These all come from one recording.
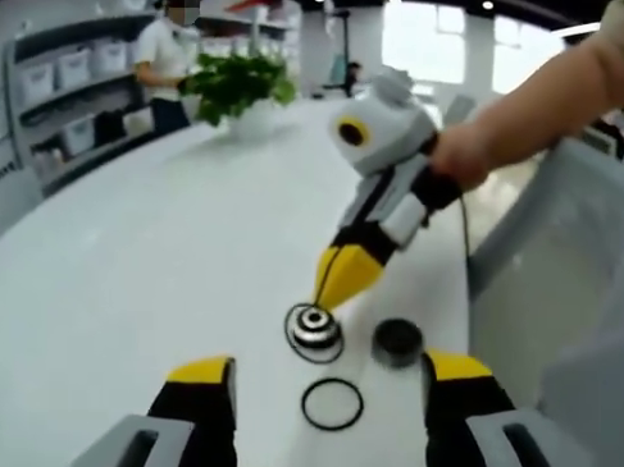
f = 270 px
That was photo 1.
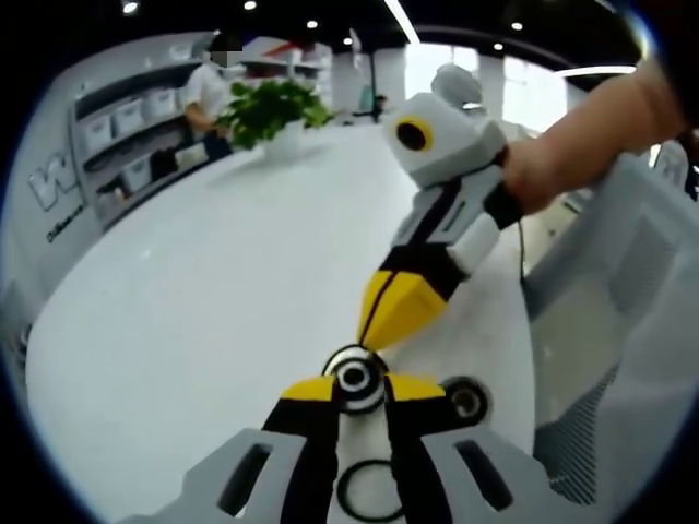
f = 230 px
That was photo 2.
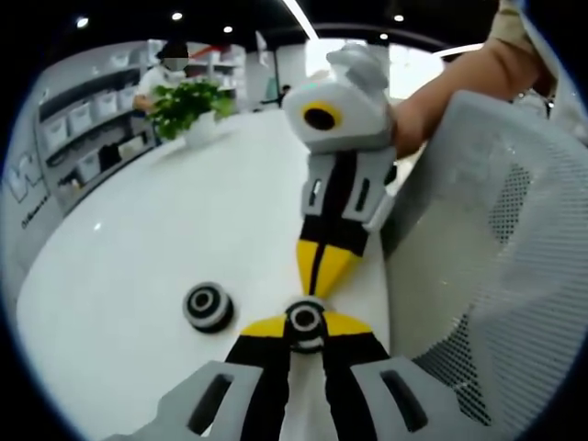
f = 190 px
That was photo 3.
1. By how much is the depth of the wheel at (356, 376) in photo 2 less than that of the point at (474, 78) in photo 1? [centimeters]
338.1
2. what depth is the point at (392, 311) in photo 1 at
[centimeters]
24.4
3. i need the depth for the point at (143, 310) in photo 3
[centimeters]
14.1
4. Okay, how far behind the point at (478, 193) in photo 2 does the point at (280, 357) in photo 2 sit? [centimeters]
4.9
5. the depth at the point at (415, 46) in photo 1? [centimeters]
361.8
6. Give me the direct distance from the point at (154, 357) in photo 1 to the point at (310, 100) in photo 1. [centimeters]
171.6
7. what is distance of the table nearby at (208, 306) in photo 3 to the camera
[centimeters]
12.9
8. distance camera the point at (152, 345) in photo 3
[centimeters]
11.4
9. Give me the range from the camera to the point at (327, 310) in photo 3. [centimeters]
13.1
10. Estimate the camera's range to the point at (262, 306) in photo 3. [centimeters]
15.3
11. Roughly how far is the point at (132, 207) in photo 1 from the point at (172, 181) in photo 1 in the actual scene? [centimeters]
12.6
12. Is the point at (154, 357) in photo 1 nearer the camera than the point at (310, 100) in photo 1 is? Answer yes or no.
Yes
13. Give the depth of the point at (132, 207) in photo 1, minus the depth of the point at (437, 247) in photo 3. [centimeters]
32.1
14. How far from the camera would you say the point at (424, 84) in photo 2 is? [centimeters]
330.5
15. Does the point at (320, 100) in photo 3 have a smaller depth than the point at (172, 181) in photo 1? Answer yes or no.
Yes
